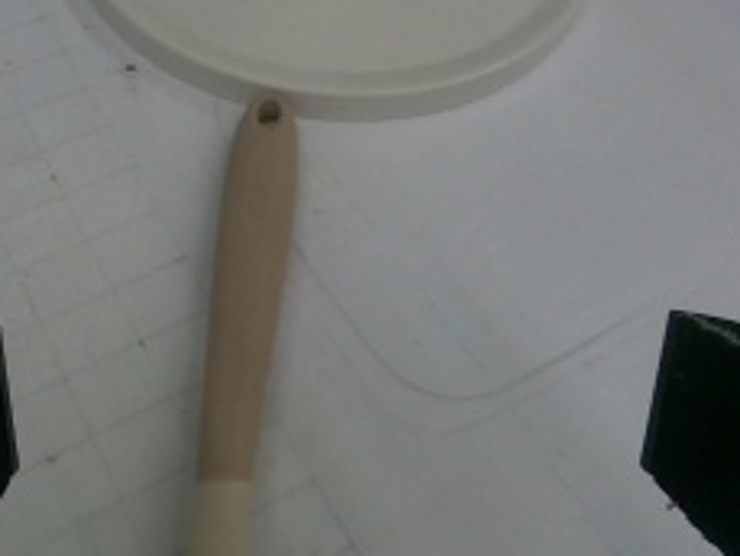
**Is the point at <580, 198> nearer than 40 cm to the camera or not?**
Yes.

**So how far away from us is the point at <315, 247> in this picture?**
21.9 cm.

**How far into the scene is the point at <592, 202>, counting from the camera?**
24.5 cm.

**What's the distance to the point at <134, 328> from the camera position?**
19.6 cm.

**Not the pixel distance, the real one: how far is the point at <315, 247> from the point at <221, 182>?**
3.8 cm.

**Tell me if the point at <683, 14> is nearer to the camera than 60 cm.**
Yes.

